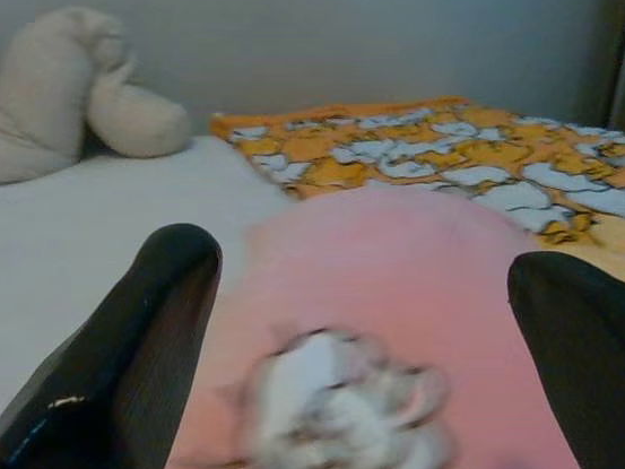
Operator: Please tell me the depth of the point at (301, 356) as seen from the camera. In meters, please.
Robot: 0.200
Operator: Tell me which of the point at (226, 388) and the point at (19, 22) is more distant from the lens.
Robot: point at (19, 22)
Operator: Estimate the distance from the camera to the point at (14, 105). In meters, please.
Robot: 0.899
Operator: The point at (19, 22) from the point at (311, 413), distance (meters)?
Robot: 1.115
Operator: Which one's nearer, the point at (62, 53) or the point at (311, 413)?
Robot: point at (311, 413)
